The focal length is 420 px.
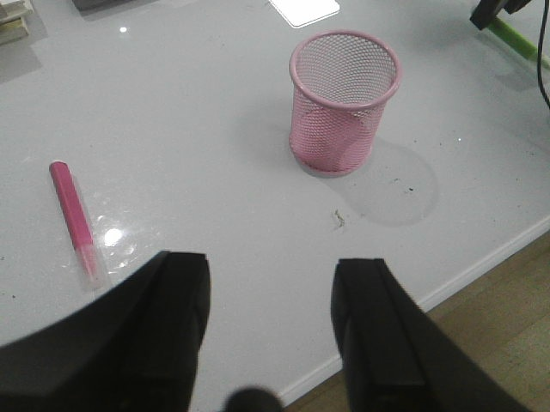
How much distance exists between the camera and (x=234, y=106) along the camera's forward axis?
45.1 centimetres

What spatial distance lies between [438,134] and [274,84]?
181 millimetres

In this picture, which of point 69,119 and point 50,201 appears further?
point 69,119

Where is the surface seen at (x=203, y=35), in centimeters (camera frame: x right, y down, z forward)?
(-8.7, -18.2, 50.8)

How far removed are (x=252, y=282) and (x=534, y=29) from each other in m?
0.457

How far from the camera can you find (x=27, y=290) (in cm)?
34.5

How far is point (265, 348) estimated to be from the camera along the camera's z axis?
0.323 meters

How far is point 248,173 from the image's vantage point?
405 mm

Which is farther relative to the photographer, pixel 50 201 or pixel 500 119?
pixel 500 119

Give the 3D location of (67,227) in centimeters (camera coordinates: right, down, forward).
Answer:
(-18.4, 3.5, 37.6)

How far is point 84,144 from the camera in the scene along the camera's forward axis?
0.424 metres

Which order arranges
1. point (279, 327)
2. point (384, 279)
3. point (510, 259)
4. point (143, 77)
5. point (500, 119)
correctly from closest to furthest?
1. point (384, 279)
2. point (279, 327)
3. point (510, 259)
4. point (500, 119)
5. point (143, 77)

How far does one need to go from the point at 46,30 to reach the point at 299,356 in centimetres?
47.6

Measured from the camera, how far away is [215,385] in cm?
30.9

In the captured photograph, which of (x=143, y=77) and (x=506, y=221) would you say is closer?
(x=506, y=221)

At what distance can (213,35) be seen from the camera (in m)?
0.508

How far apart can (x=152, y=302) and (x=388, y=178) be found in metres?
0.339

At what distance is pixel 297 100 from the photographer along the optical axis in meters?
0.350

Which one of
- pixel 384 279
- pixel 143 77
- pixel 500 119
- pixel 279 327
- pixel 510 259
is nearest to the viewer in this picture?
pixel 384 279

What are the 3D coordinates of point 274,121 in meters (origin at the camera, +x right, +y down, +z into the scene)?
(-0.001, -0.068, 0.439)

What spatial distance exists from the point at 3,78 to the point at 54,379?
0.514 metres

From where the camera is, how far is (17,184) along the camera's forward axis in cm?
40.0

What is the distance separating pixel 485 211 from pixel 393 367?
1.152 feet
